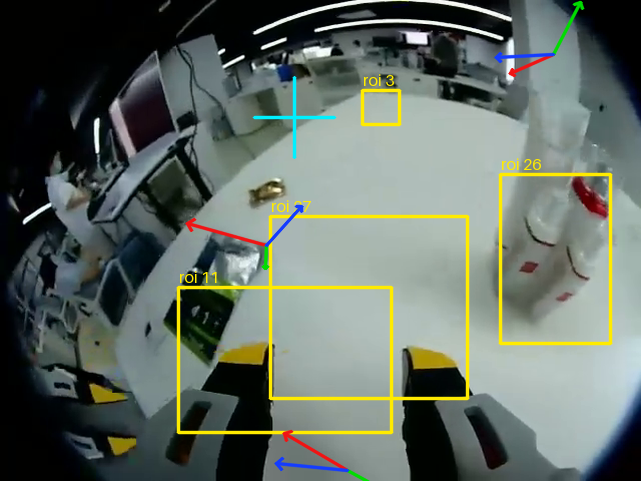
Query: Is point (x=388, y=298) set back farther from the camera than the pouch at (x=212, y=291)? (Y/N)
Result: N
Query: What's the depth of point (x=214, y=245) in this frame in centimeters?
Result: 26.8 cm
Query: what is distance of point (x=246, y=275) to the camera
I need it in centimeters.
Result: 22.7 cm
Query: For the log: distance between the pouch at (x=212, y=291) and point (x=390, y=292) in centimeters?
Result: 19.9 cm
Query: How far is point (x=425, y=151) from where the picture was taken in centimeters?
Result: 34.0 cm
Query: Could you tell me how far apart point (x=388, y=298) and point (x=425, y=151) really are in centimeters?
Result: 30.0 cm
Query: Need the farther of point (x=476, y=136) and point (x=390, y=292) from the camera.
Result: point (x=476, y=136)
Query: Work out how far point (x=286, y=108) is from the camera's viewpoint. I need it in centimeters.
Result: 223.0 cm
